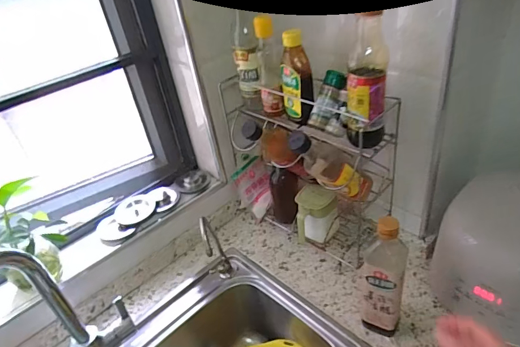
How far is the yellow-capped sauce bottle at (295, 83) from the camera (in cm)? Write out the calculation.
Edges: (294, 28), (299, 124)
Real size: about 17.5 cm
Size in the image = sqrt((299 - 294)^2 + (124 - 28)^2) = 96 px
Focal length: about 390 px
Depth = focal length * real size / size in the image = 390 * 17.5 / 96 = 71.1 cm
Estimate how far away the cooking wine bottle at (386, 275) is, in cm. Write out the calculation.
Edges: (389, 215), (375, 332)
Real size: about 19.2 cm
Size in the image = sqrt((389 - 375)^2 + (332 - 215)^2) = 118 px
Depth = focal length * real size / size in the image = 390 * 19.2 / 118 = 63.5 cm
